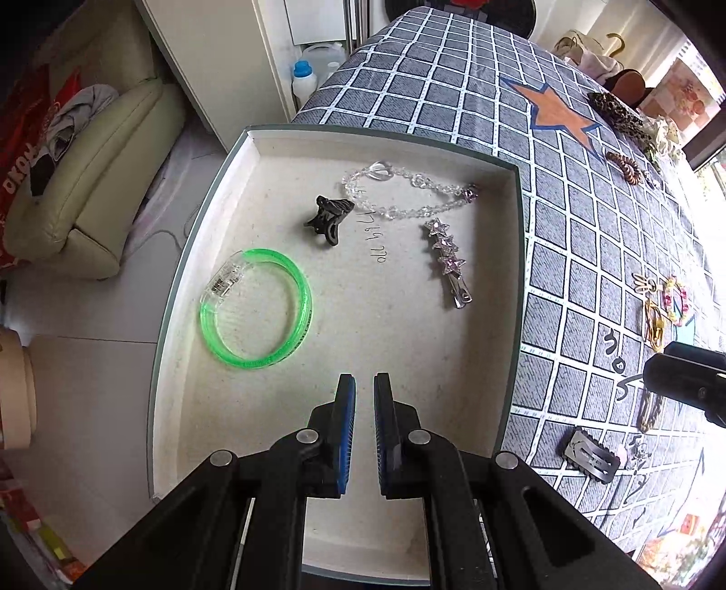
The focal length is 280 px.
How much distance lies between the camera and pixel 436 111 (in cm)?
22.2

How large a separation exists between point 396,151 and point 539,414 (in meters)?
0.22

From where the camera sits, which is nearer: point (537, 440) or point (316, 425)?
point (316, 425)

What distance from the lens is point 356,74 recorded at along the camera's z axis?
233 millimetres

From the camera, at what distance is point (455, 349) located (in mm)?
174

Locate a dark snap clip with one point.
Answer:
(589, 455)

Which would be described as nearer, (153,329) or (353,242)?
(353,242)

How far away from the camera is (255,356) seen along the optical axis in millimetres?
173

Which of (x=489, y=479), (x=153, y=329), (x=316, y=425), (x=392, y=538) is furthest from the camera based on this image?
(x=153, y=329)

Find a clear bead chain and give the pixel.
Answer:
(408,199)

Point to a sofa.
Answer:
[81, 194]

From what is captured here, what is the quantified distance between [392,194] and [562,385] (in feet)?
0.64

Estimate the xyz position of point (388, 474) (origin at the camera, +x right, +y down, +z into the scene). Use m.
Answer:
(0.006, 0.047, 0.071)

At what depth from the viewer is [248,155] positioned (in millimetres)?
192

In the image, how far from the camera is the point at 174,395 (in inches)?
6.35

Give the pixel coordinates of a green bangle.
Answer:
(256, 307)

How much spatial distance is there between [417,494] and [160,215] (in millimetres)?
1187

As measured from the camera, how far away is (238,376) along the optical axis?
170mm

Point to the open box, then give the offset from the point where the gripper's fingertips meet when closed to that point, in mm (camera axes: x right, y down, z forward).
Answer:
(517, 272), offset (94, -58, 25)

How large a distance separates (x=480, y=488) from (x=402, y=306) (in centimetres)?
12.7

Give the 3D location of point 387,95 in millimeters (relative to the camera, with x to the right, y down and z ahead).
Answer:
(22, -223, 228)

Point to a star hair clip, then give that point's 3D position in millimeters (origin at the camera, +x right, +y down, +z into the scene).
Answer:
[448, 262], at (53, -31, 176)

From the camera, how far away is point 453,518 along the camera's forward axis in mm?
49
